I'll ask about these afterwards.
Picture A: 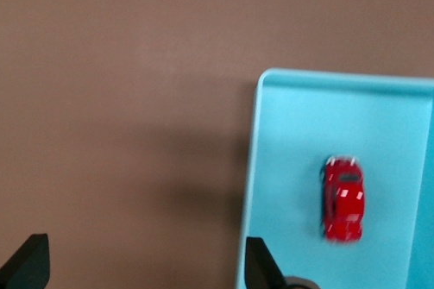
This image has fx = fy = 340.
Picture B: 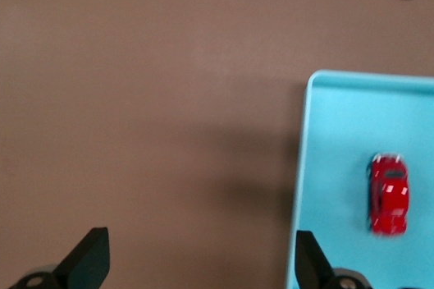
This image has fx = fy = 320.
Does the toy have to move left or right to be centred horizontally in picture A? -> left
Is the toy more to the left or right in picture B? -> right
